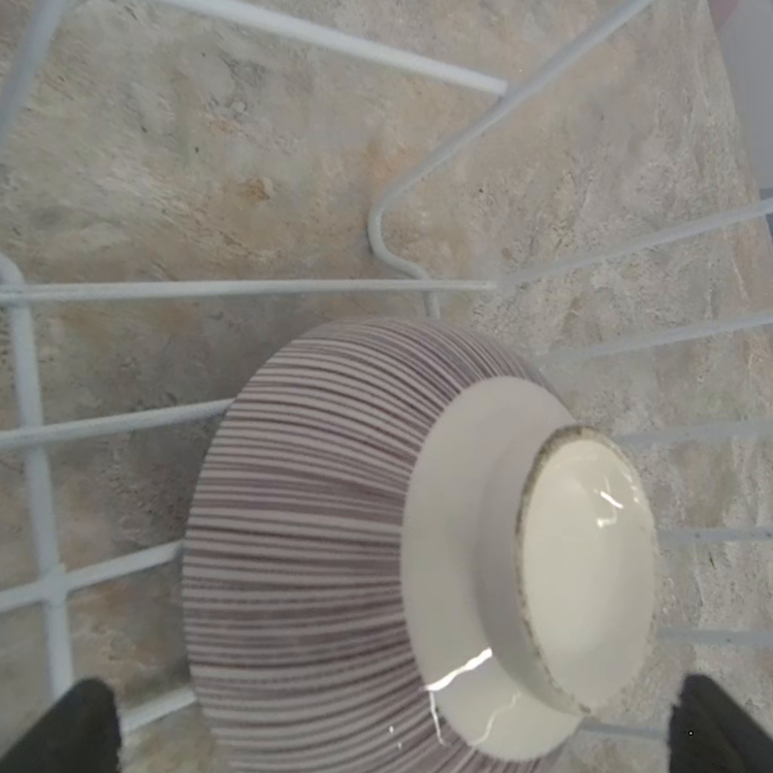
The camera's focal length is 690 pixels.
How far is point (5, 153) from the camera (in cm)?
15.6
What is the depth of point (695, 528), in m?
0.319
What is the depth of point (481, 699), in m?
0.123
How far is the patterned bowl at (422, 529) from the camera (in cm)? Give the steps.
Real size ≈ 8.9 cm
Opposite edges: (224, 420), (563, 740)
Size in the image = √((563 - 224)² + (740 - 420)²) = 466 px
Distance from the camera = focal length × real size / size in the image = 690 × 8.9 / 466 = 13.2 cm
